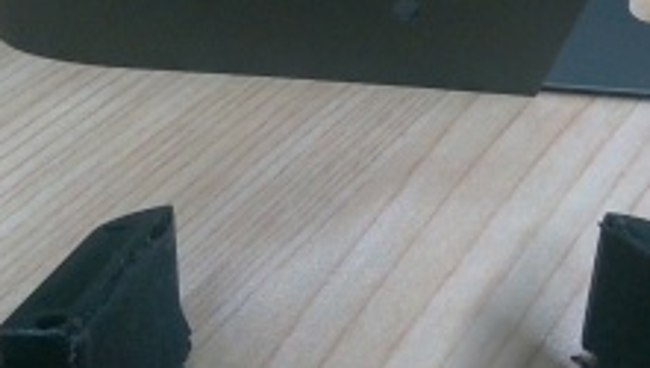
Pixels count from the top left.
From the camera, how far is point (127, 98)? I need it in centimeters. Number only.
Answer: 12.9
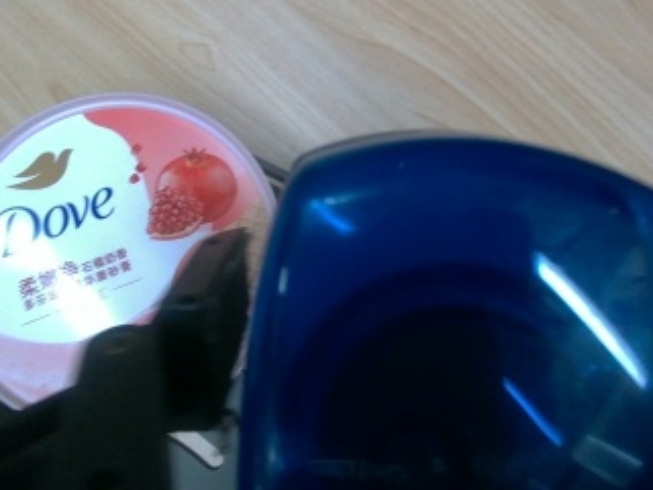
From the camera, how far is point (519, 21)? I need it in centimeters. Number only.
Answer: 21.8
